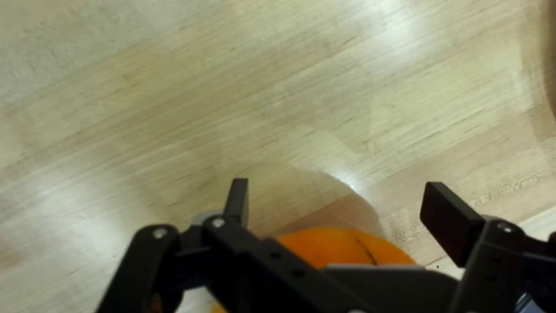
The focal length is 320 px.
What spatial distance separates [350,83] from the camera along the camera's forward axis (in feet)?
0.595

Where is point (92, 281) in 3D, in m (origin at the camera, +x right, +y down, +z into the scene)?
(-0.115, 0.077, 0.196)

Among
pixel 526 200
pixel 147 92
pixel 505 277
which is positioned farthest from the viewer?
pixel 526 200

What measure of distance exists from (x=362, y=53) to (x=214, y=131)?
9.3cm

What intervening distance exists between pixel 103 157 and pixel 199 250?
101mm

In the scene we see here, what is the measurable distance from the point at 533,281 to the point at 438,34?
13.0cm

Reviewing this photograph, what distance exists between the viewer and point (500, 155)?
207mm

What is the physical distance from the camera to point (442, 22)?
0.580ft

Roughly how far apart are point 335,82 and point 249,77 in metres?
0.048

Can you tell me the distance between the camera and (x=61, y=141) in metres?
0.169

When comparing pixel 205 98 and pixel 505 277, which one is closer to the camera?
pixel 505 277

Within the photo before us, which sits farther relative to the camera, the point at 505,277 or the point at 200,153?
the point at 200,153

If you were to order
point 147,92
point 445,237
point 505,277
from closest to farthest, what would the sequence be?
point 505,277 < point 445,237 < point 147,92

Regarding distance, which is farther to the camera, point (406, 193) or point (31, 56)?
point (406, 193)

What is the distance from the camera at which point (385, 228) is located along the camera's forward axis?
0.703ft

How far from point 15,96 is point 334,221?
0.189m

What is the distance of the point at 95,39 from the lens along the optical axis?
15.7 cm

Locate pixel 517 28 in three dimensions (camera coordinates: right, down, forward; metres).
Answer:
(0.137, -0.074, 0.183)

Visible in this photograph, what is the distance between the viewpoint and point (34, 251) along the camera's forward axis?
184 millimetres

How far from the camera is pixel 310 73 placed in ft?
0.580

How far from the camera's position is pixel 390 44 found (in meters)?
0.177

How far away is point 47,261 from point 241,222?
0.460 feet

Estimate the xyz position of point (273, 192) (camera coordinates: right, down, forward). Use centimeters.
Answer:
(-0.3, 2.2, 19.6)
